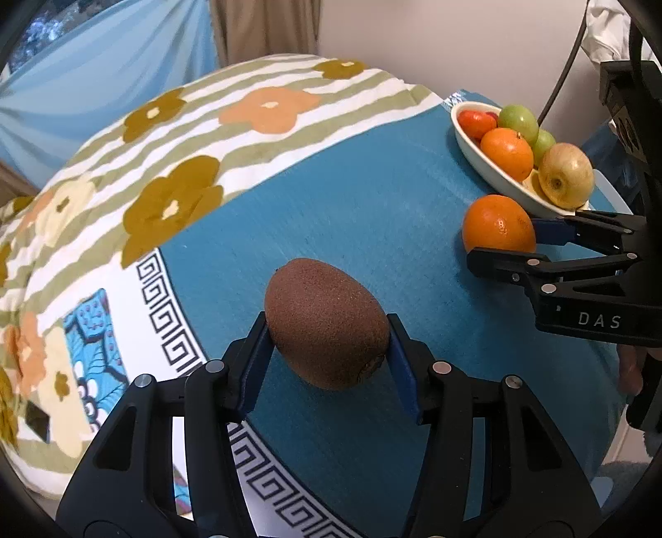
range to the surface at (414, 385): 0.069 metres.
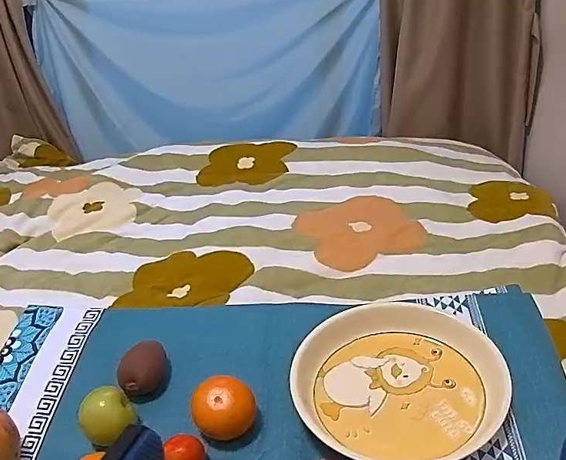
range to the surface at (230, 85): 1.655 metres.
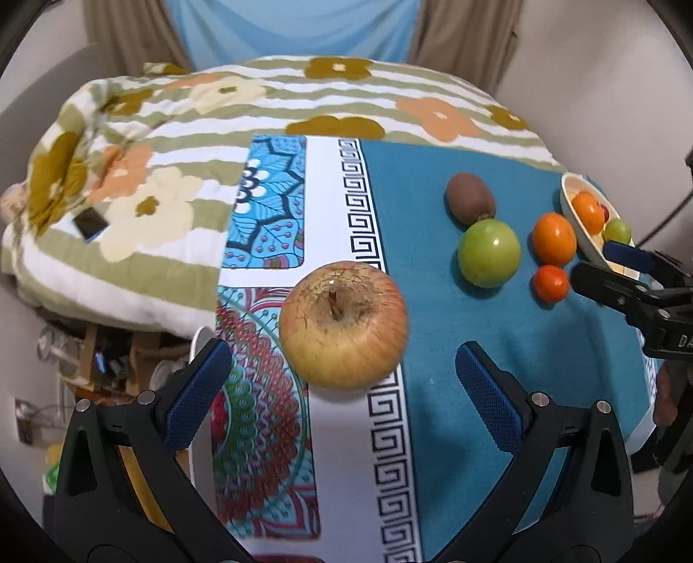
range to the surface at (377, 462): 0.135 metres.
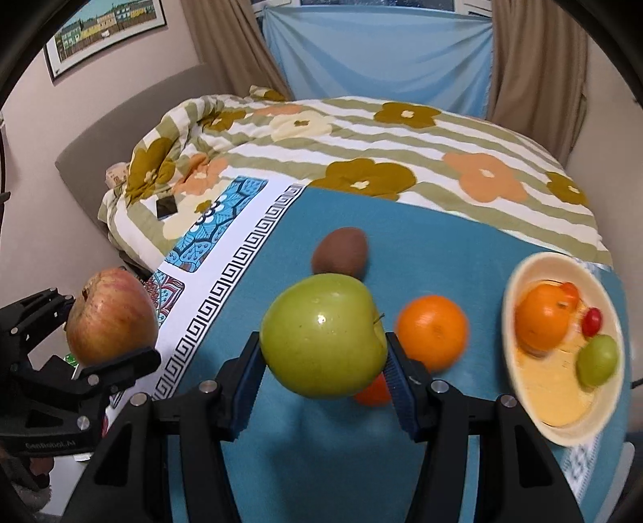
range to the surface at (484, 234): 0.250 metres.
